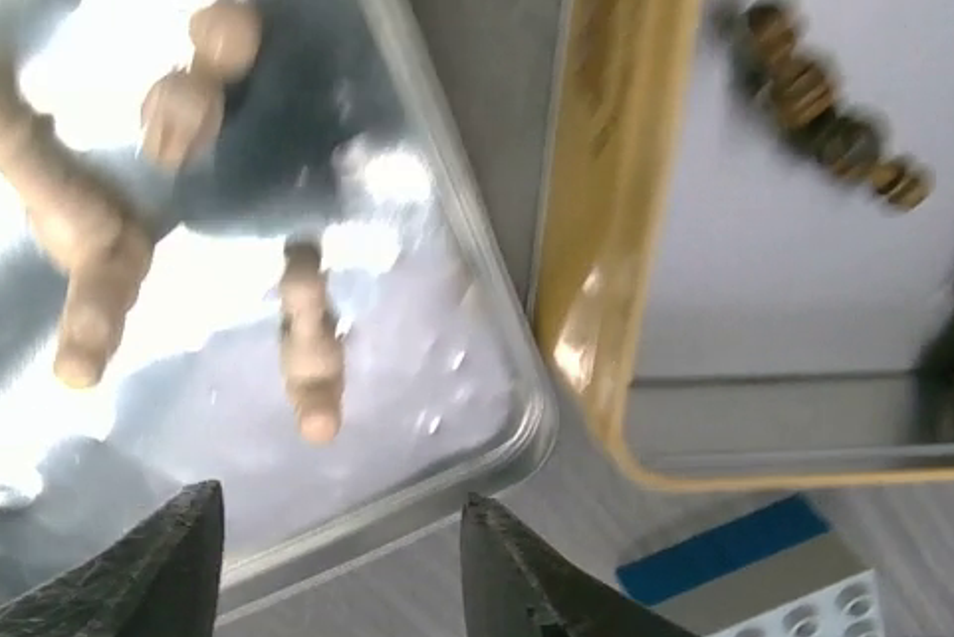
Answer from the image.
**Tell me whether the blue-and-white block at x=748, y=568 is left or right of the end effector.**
right

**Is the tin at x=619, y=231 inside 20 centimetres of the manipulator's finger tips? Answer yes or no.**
yes

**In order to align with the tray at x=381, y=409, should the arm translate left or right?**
right

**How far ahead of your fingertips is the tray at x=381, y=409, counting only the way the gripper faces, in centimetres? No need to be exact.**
~7 centimetres

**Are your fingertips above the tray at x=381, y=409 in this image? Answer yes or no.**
no

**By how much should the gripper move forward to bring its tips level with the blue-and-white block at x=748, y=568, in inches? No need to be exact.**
~2 inches

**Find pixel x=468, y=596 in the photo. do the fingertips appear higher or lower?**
higher

